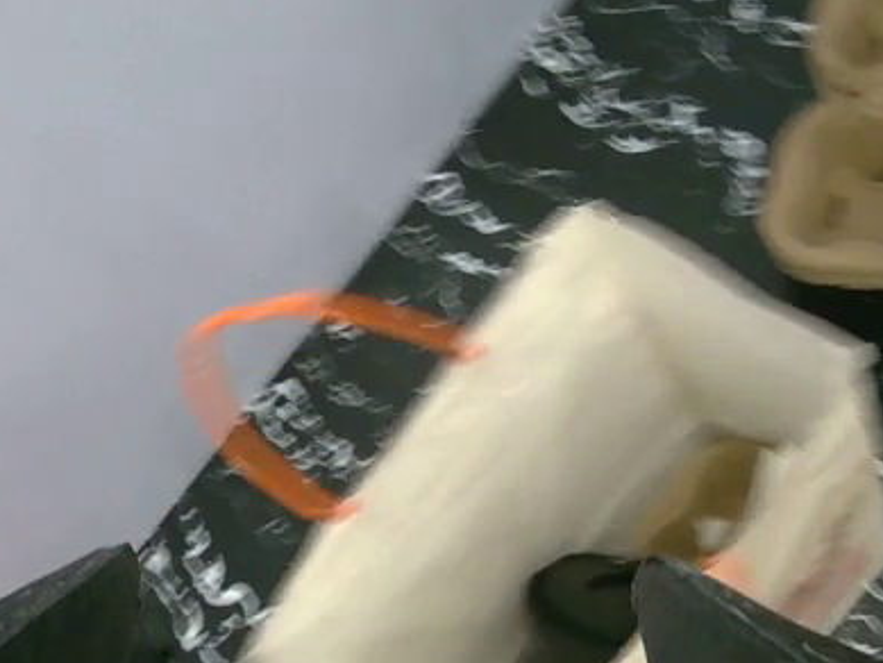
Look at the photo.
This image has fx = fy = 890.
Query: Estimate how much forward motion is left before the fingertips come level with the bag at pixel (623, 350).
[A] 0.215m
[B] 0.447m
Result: A
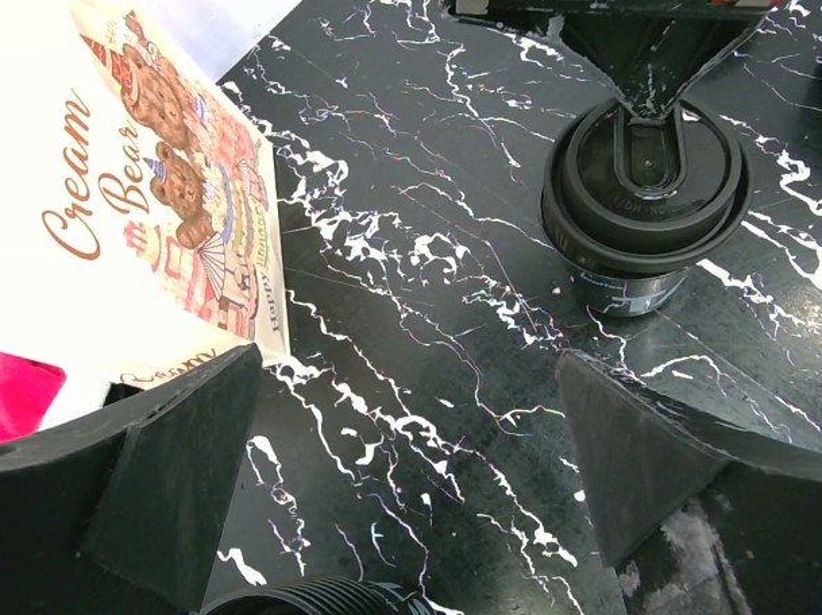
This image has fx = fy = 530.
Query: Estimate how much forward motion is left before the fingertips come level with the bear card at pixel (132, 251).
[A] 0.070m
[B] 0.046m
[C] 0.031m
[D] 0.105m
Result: D
